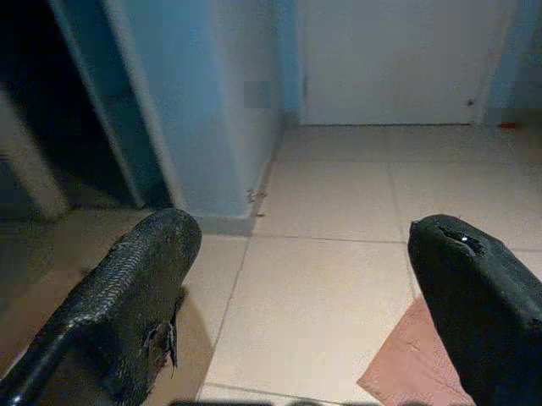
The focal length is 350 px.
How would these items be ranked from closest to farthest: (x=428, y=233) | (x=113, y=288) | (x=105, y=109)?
(x=113, y=288), (x=428, y=233), (x=105, y=109)

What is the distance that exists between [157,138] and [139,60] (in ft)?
0.689

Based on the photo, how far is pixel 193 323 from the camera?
0.768 meters

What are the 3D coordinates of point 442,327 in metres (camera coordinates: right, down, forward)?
(0.042, 0.031, 0.086)

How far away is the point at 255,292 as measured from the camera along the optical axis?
0.994 meters

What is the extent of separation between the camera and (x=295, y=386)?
0.800m

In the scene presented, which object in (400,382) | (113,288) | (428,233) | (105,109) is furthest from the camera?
(105,109)

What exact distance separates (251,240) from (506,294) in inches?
42.87

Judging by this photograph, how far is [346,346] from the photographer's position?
2.824 ft

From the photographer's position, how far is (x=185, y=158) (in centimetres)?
101.6

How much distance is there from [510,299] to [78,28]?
1174 millimetres

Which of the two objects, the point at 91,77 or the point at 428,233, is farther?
the point at 91,77

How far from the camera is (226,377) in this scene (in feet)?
2.714

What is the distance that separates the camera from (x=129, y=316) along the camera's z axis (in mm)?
64

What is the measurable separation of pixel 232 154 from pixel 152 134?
0.235 m

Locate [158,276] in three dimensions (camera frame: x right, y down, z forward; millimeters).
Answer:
(-24, 16, 73)

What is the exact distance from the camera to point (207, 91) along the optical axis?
2.899ft

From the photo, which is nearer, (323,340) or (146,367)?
(146,367)

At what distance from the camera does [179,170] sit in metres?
1.045

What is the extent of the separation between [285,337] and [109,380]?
88.5 cm

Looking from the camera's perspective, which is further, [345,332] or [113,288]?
[345,332]

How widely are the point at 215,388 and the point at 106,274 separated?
86.6cm

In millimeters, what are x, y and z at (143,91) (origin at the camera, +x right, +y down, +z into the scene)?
(-342, -292, 904)
